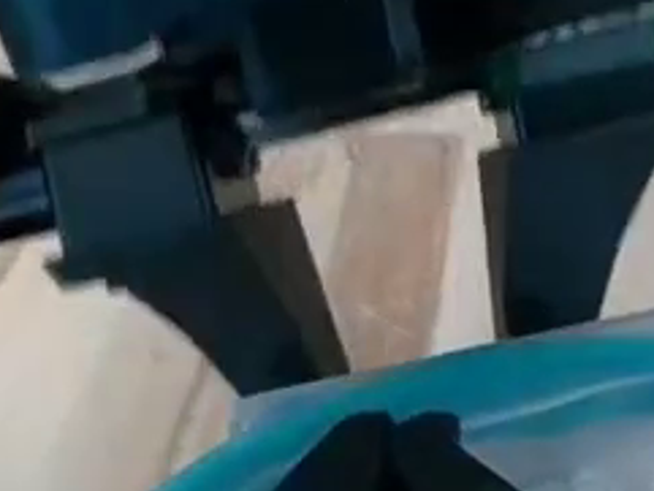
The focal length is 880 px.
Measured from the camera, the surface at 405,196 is 9 inches away.
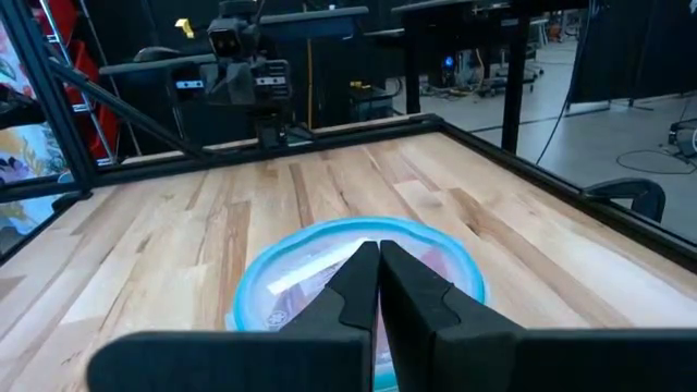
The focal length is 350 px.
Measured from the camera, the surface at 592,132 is 111 inches away.
